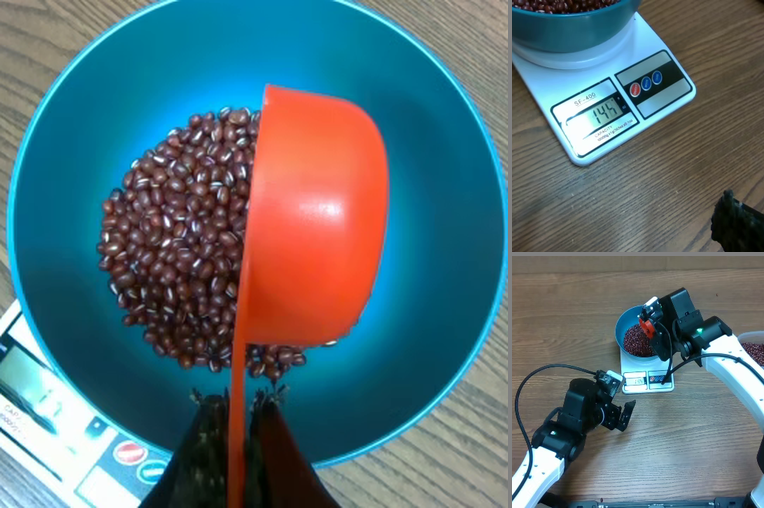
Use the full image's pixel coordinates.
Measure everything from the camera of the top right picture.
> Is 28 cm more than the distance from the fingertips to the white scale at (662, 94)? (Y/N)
Y
